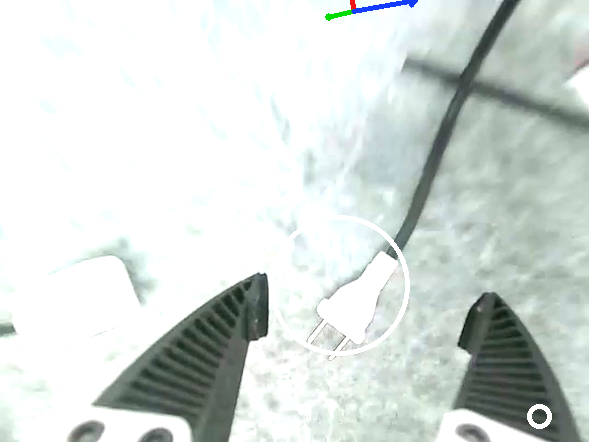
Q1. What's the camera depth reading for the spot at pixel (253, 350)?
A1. 19.8 cm

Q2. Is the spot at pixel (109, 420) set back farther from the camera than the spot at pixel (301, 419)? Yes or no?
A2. no

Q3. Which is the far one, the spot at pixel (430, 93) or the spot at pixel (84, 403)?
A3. the spot at pixel (84, 403)

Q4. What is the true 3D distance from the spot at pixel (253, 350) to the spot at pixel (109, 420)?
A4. 12.9 cm

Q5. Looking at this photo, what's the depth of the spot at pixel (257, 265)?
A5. 19.3 cm

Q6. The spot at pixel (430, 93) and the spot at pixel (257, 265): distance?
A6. 10.7 cm

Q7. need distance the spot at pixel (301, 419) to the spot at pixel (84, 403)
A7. 11.0 cm

